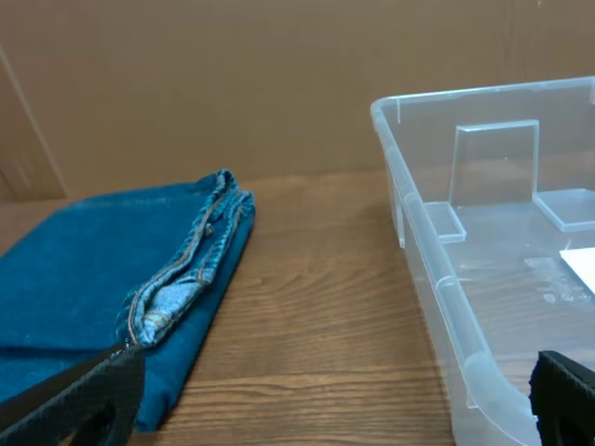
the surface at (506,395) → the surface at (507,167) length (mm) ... 392
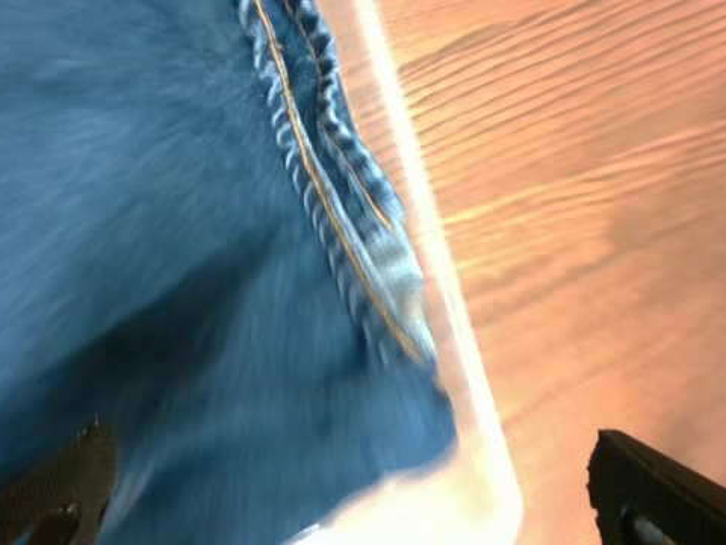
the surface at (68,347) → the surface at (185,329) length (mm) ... 48
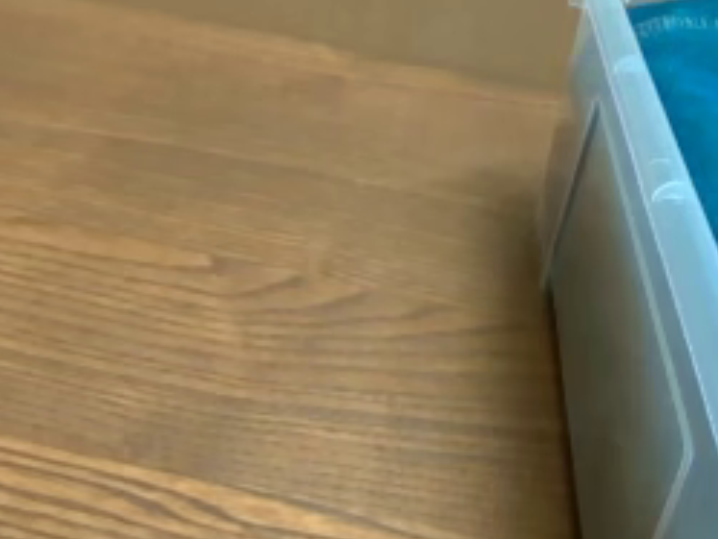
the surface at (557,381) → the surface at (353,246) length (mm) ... 113
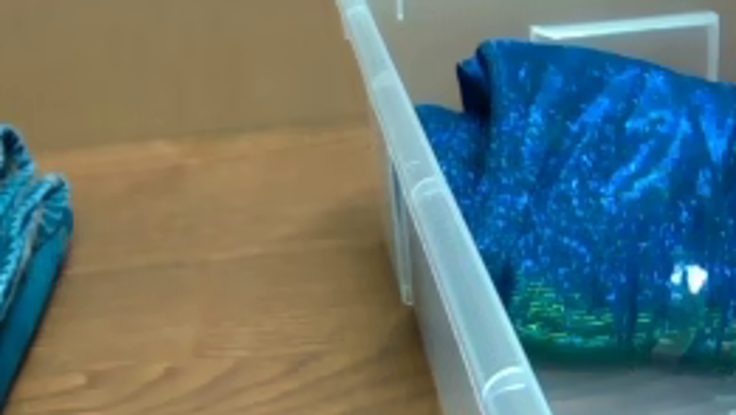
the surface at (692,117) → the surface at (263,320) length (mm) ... 204
